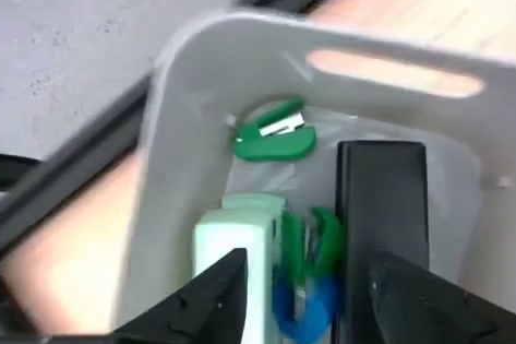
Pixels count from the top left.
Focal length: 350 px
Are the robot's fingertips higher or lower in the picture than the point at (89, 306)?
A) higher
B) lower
A) higher
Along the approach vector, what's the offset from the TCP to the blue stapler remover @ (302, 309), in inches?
0.6 inches
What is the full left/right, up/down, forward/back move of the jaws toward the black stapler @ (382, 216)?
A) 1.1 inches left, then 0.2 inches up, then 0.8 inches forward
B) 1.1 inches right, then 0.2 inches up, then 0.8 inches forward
B) 1.1 inches right, then 0.2 inches up, then 0.8 inches forward
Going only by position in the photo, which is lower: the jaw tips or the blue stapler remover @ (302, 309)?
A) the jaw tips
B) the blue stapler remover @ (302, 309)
B) the blue stapler remover @ (302, 309)
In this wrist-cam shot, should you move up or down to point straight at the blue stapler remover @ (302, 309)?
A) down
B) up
A) down
